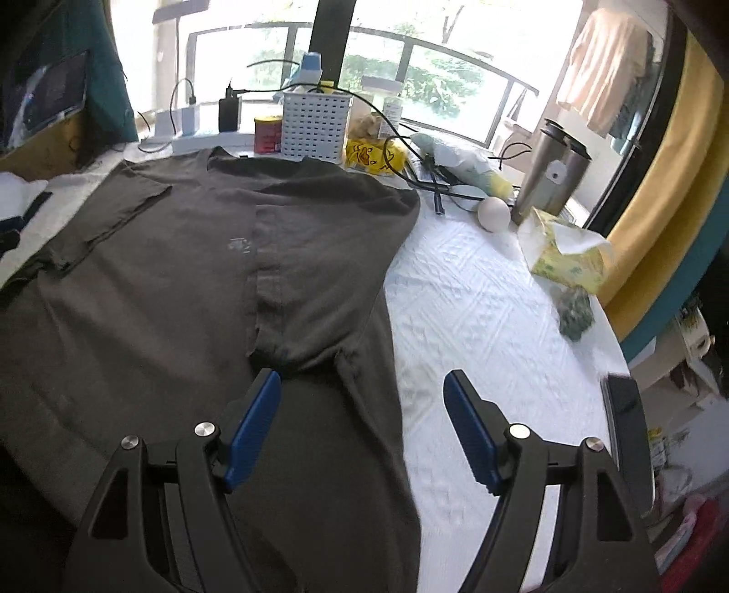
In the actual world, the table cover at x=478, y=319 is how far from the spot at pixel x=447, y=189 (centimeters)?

23.2

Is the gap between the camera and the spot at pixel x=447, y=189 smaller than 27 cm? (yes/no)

No.

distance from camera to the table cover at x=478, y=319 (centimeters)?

23.0

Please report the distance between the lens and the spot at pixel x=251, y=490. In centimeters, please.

11.8

